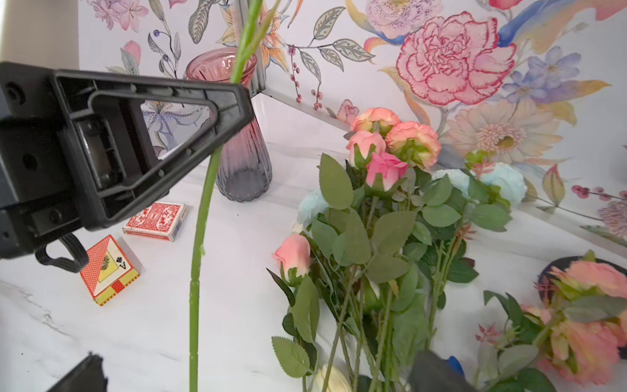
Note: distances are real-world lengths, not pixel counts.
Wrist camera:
The point at [390, 102] to the point at [512, 321], how far?
I get 37.6 centimetres.
How far back from the lens is the point at [390, 102]?
The camera is 60.8 centimetres from the point at [390, 102].
Tell me if the point at [346, 388] is beyond 60 centimetres from the camera.
no
What distance is the point at [320, 288] from the camera at?
That's 38.4 centimetres.
What's the depth of the point at [266, 43] in this frame?
Close to 73.3 centimetres.
I need the actual distance from the point at [148, 250] to the point at [346, 388], not the on-screen one.
~34.8 centimetres
how much farther is the point at [148, 250] compared to the point at [512, 321]
Roughly 9.1 centimetres farther from the camera.
Between the point at [320, 288] and the point at [450, 306], what's the distance?
The distance is about 16.4 centimetres.
